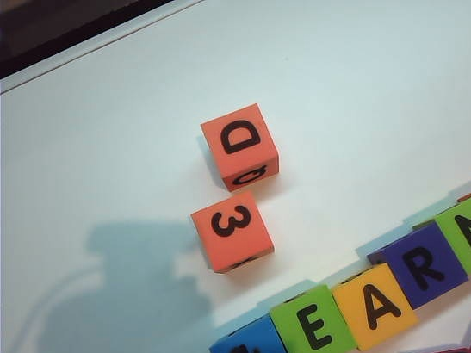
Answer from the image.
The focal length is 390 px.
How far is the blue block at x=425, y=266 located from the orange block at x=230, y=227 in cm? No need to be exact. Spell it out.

fifteen centimetres

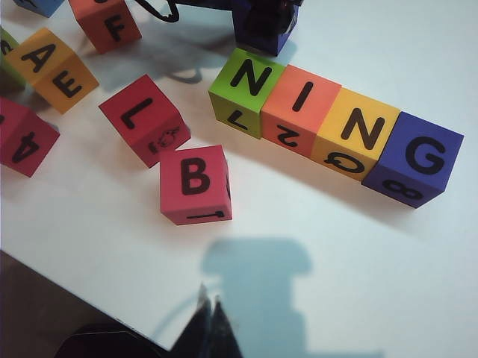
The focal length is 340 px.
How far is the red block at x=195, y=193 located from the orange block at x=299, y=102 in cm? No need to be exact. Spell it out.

eleven centimetres

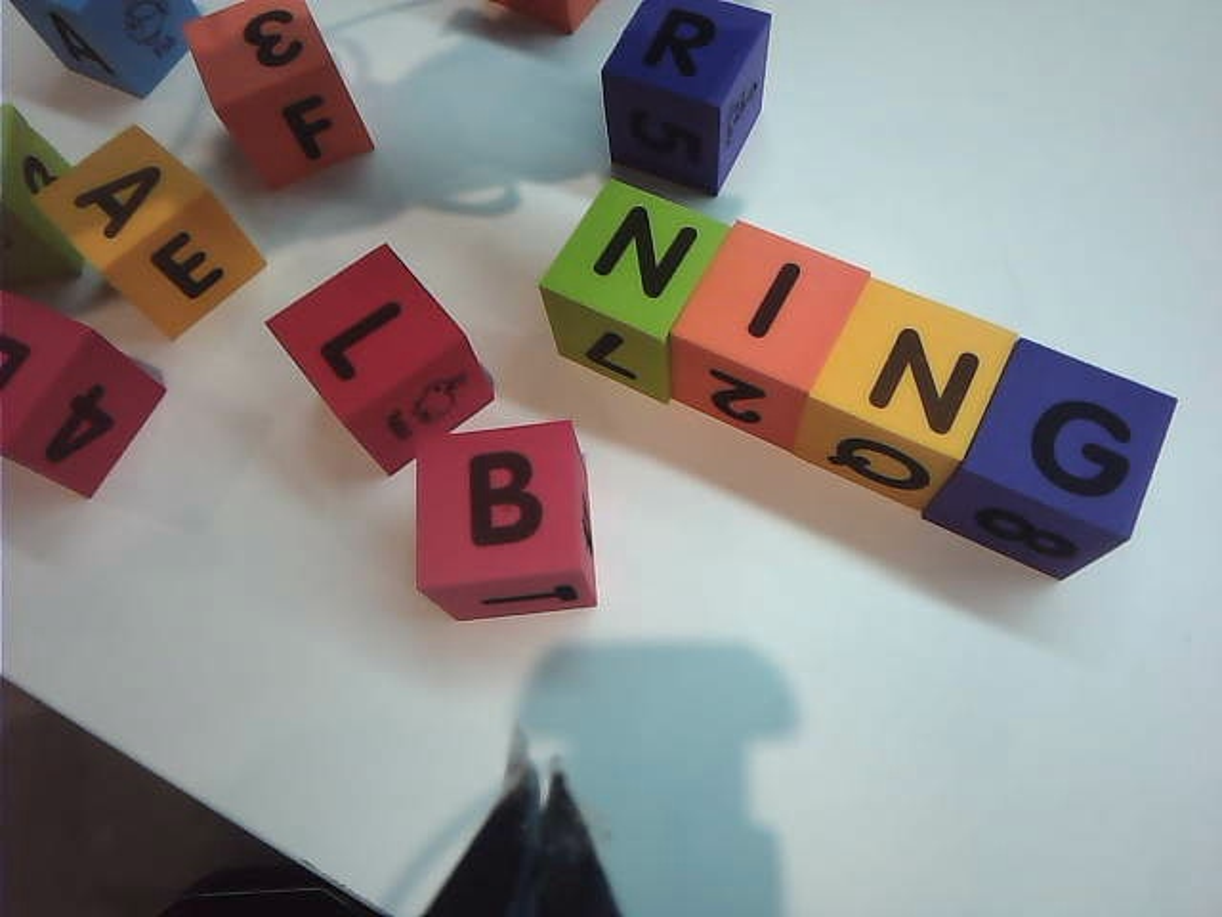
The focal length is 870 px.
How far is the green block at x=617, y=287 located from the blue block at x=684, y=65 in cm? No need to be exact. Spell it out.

ten centimetres

